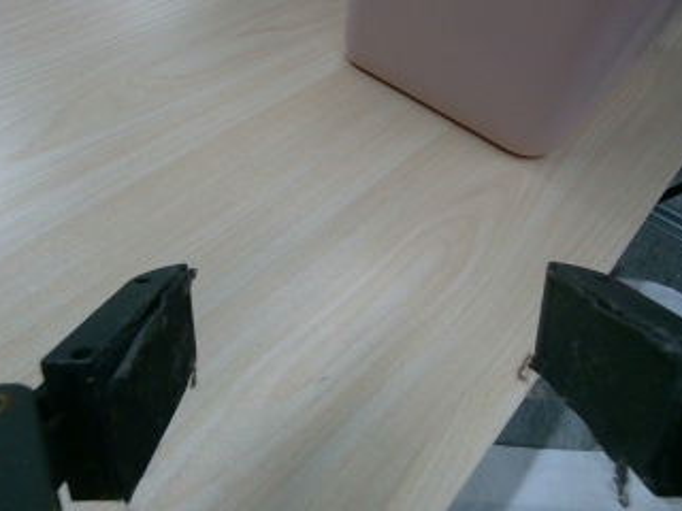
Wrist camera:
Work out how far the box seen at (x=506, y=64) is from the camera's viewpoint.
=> 22.2 centimetres
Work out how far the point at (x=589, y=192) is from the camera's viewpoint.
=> 24.2 centimetres
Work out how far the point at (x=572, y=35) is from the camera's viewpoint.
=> 19.6 centimetres
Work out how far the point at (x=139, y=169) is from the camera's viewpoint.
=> 22.1 centimetres
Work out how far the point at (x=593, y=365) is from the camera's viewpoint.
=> 8.3 centimetres
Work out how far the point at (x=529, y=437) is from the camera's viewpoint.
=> 24.1 centimetres
